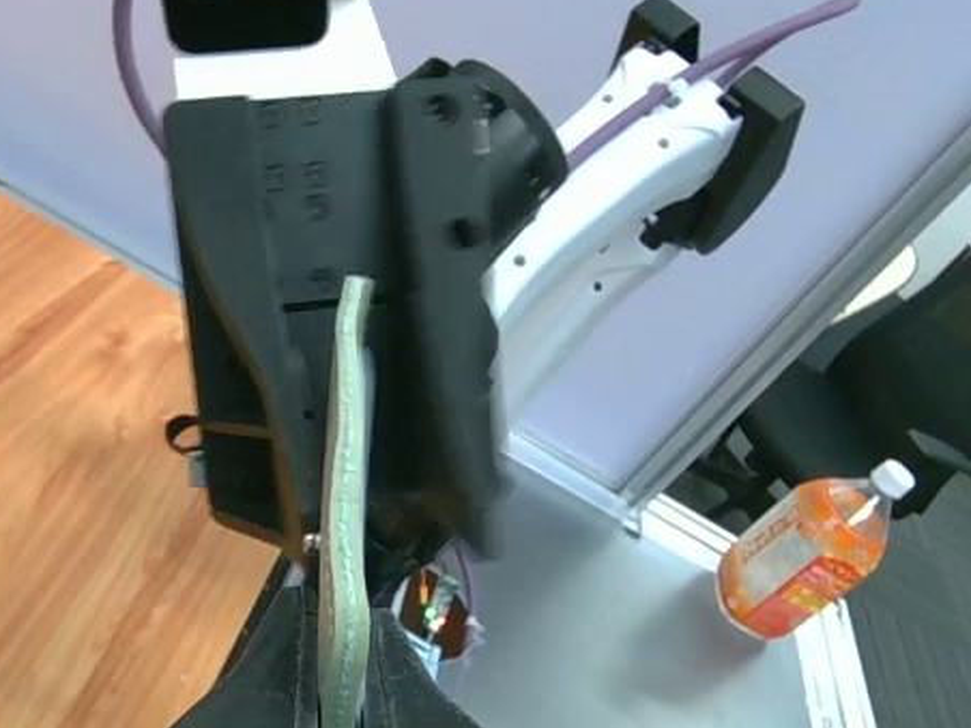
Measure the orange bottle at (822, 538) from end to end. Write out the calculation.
True span ≈ 20.2 cm
Endpoints: (729, 615), (905, 471)
Span in the image = √((905 − 729)² + (615 − 471)²) = 227 px
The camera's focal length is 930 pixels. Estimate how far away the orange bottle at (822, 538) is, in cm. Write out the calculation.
Distance = focal length × true span ÷ span in the image = 930 × 20.2 ÷ 227 = 82.8 cm
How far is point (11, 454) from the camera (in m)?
0.646
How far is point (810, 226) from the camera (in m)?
0.760
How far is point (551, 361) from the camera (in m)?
0.545
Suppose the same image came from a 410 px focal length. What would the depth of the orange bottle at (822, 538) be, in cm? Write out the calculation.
Distance = focal length × true span ÷ span in the image = 410 × 20.2 ÷ 227 = 36.5 cm
